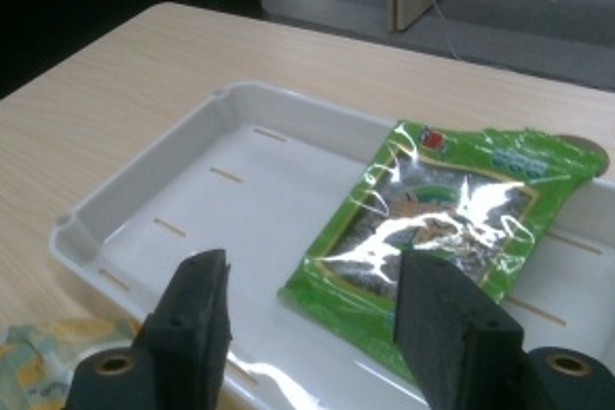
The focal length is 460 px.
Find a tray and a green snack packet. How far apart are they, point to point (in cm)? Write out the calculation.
Tray: at (237, 184), depth ≈ 35.4 cm
Green snack packet: at (459, 195), depth ≈ 25.7 cm
Offset across the image ≈ 13.3 cm
Depth offset = 35.4 - 25.7 = 9.7 cm
Distance = √(offset across the image² + depth offset²) = √(13.3² + 9.7²) = 16.5 cm
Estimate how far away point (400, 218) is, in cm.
26.5
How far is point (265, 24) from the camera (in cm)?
51.6
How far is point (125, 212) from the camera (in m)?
0.34
